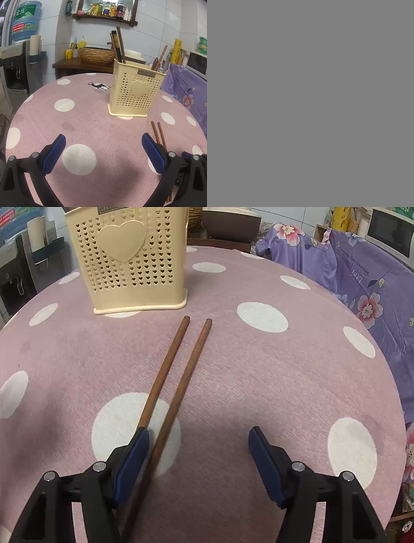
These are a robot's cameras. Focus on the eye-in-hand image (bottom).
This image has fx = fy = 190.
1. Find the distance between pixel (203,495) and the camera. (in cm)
Estimated at 9.9 cm.
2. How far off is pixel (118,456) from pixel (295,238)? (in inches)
Best guess: 32.6 in.
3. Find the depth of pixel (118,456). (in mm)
Pixel (118,456) sits about 79 mm away.
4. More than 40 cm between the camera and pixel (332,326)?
No
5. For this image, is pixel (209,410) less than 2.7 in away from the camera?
No
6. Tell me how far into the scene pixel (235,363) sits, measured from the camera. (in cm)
Looks like 16.9 cm.
